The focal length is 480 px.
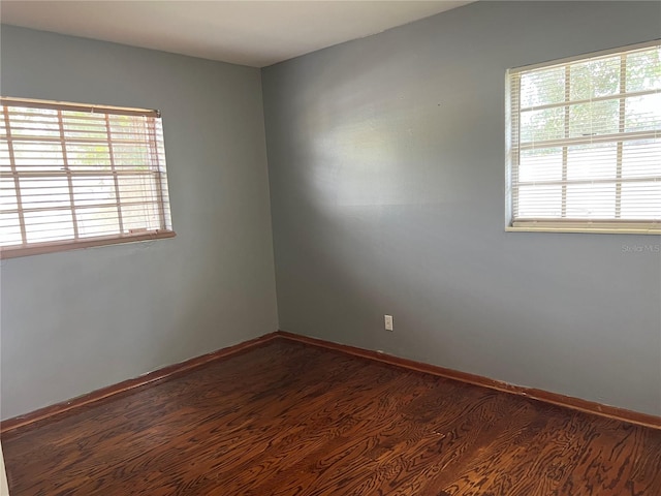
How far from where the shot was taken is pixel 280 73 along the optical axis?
3.96 m

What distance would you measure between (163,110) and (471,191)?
7.39 feet

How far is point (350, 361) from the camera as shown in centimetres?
369

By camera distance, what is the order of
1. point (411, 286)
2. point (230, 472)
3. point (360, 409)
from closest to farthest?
point (230, 472), point (360, 409), point (411, 286)

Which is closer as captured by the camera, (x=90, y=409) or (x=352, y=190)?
(x=90, y=409)

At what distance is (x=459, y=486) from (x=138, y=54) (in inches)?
130

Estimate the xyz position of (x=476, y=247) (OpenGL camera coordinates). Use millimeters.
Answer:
(926, 3, -3025)

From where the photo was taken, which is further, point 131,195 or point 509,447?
point 131,195

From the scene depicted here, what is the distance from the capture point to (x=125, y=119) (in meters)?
3.34

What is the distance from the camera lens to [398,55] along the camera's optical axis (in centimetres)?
321

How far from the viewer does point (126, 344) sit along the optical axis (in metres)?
3.38

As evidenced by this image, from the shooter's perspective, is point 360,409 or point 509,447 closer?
point 509,447

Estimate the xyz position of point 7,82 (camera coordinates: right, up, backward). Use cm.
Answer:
(-187, 96, -277)

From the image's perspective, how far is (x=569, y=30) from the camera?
252cm

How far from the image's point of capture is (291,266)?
4.21 m

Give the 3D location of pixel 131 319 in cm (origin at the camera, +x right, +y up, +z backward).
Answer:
(-142, -51, -340)

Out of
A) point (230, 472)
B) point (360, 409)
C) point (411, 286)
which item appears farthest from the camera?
point (411, 286)

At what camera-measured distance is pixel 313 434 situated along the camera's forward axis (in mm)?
2613

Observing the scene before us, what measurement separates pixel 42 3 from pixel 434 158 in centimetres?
237

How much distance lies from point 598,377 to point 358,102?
235cm

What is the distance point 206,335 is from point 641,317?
299 cm

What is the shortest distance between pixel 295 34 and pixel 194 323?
7.47 feet

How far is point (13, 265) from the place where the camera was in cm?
284
